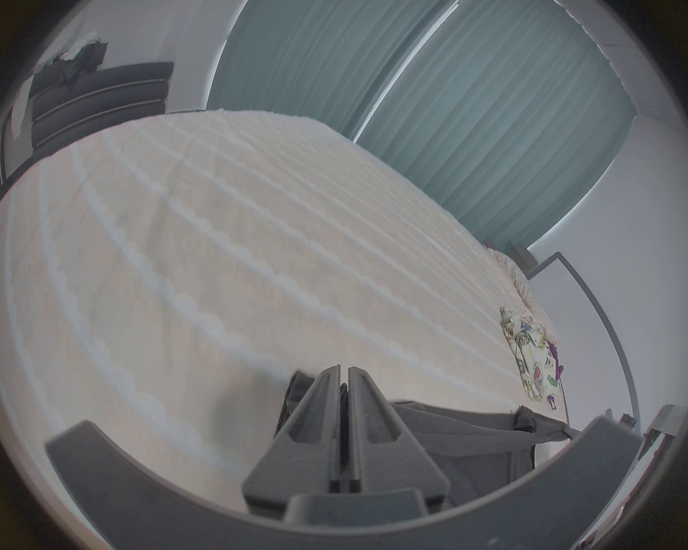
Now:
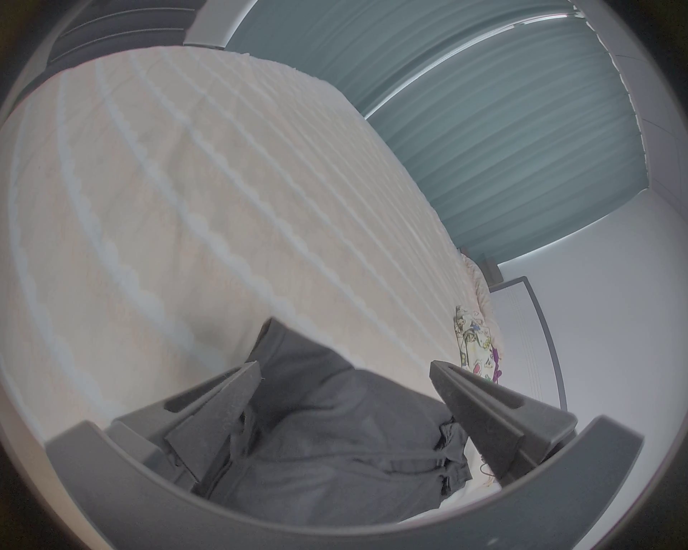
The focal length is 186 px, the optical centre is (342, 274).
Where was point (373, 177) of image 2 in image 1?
[377, 197]
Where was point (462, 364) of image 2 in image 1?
[520, 373]
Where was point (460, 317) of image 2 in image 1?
[508, 320]
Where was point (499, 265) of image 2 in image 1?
[529, 249]
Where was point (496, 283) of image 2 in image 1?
[531, 267]
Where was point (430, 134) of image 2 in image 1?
[421, 137]
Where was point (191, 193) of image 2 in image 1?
[174, 271]
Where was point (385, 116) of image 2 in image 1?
[373, 134]
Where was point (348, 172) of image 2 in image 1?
[349, 199]
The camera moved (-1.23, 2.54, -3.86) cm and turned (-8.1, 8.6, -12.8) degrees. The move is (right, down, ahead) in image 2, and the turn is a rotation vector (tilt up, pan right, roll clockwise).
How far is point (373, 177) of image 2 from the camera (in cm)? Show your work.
In image 1: (377, 197)
Lens distortion: too large to triangulate
Depth by eye ≈ 51.6 cm
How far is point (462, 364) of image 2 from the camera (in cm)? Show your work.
In image 1: (520, 373)
Lens distortion: too large to triangulate
Depth by eye ≈ 50.2 cm
